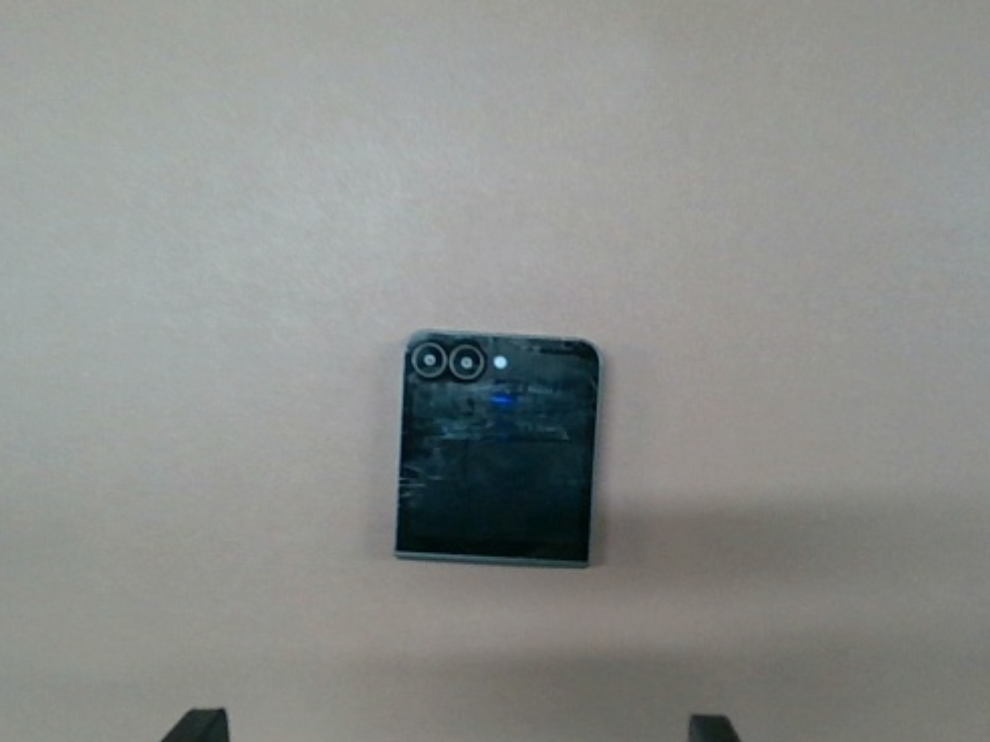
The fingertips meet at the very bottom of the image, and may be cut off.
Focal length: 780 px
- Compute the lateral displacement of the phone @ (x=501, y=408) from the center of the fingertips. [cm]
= right by 0.6
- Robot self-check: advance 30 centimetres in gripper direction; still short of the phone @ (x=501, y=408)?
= No.
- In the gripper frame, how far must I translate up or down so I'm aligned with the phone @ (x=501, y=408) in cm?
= up by 6.1
